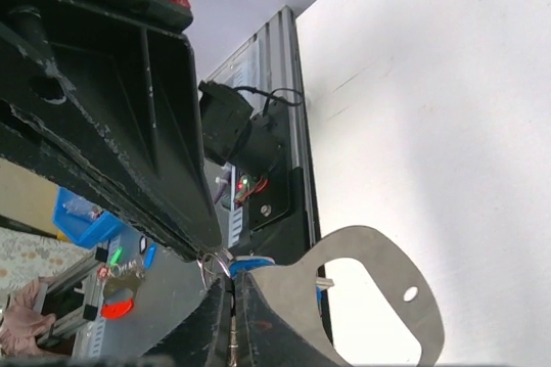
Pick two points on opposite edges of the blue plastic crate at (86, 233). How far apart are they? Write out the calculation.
Physical span: about 13.9 cm
Edges: (54, 207), (110, 239)
Span in pixels = sqrt((110 - 54)^2 + (239 - 207)^2) = 64 px
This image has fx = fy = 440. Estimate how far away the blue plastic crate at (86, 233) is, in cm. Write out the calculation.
Distance from the camera = focal length * physical span / span in pixels = 440 * 13.9 / 64 = 95.6 cm
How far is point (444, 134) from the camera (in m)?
0.408
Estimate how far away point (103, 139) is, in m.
0.129
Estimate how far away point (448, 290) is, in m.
0.350
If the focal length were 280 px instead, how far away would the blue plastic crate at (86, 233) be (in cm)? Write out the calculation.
Distance from the camera = focal length * physical span / span in pixels = 280 * 13.9 / 64 = 60.8 cm
